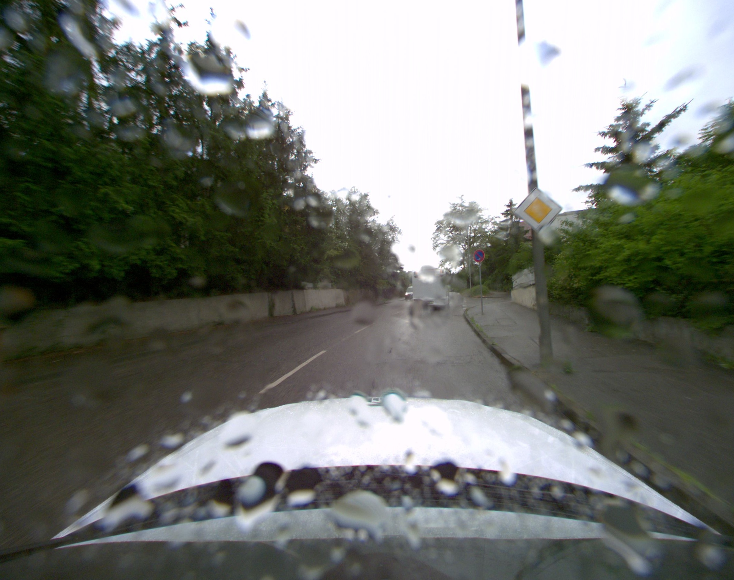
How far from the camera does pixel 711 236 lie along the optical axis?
17.5 ft

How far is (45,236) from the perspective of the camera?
6.22 m

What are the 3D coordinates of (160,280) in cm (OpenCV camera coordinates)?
(-601, -28, 881)

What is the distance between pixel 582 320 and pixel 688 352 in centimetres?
419

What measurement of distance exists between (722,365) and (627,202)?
4.58 meters

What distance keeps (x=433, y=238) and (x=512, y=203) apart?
49.4 metres

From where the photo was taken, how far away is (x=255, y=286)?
15505mm

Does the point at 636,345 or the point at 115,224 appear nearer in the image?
the point at 636,345

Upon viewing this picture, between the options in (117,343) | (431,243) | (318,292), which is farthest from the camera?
(431,243)

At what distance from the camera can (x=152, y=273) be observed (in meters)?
10.1

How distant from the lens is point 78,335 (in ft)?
24.9

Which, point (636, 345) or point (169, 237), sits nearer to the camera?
point (636, 345)

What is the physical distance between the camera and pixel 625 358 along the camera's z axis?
5.12m

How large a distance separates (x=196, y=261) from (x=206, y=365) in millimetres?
5044

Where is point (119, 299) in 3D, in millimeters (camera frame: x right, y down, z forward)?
(-7311, 257, 8957)

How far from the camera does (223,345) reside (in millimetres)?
8552

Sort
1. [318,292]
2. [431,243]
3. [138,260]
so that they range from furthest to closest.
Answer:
[431,243] > [318,292] > [138,260]

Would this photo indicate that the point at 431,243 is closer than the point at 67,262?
No

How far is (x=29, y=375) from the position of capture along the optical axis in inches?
208

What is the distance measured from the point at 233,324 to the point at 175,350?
4.96m

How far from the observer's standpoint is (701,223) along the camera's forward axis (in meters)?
5.23

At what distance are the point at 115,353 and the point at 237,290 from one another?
7435 millimetres

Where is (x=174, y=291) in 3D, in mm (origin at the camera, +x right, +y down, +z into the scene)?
(-6884, 28, 10802)
